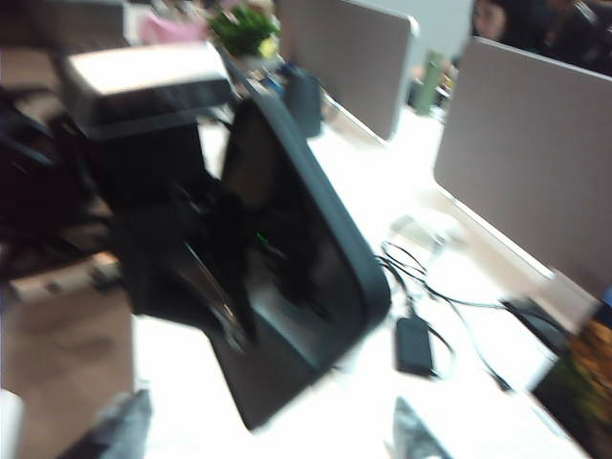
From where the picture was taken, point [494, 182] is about 0.879 m away.
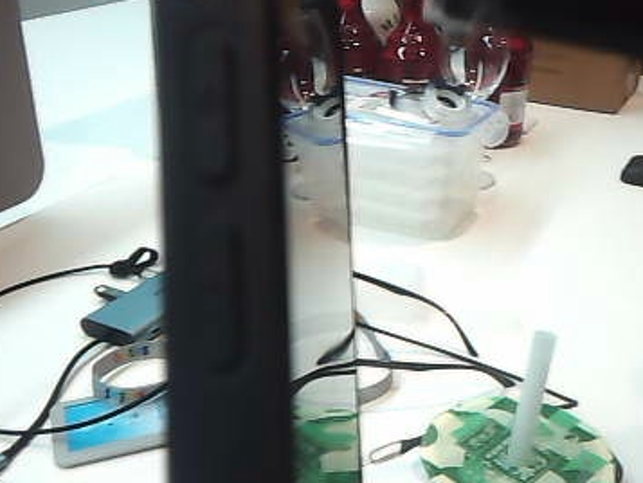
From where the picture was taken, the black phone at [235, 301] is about 0.060 m away.
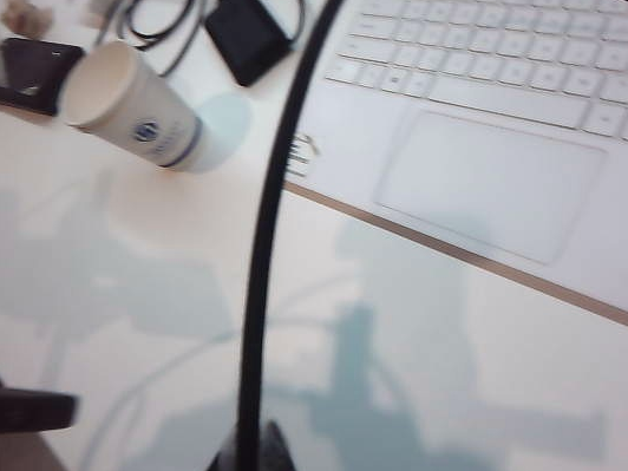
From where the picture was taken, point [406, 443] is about 0.285 m away.
